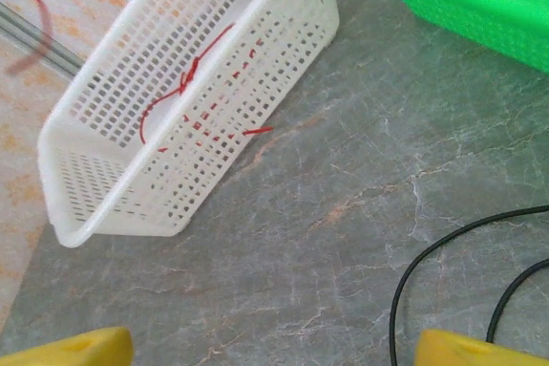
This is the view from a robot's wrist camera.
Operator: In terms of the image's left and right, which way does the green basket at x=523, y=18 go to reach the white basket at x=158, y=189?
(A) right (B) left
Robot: (B) left
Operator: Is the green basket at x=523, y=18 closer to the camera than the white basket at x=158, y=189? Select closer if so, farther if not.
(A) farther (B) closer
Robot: (B) closer
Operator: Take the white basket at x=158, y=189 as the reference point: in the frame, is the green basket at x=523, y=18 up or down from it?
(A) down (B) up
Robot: (B) up
